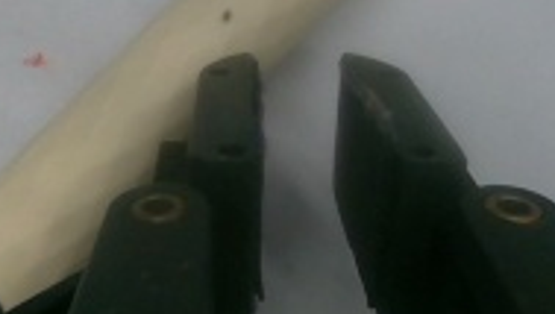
Query: So how far away from us is the spot at pixel column 186, row 98 in this picture in centimetres?
Result: about 9.5 cm
Query: Taking depth into account, what's the distance between the spot at pixel column 295, row 198 and the spot at pixel column 19, row 118 in centimetres?
Result: about 5.3 cm
Query: Estimate the camera's range to the spot at pixel column 295, row 198. In centimetres, please.
Result: about 12.1 cm
Query: Compute the depth of the spot at pixel column 500, row 294 in camera coordinates. In centimetres, please.
Result: about 6.3 cm
Query: Say the depth of the spot at pixel column 298, row 247. In centimetres, please.
Result: about 11.9 cm
Query: How far from the camera would you say the spot at pixel column 19, row 118 is in centimetres?
Result: about 11.4 cm
Query: From where the camera sits, does the spot at pixel column 157, row 22 lie nearer than the spot at pixel column 500, row 145? True or false?
Result: true
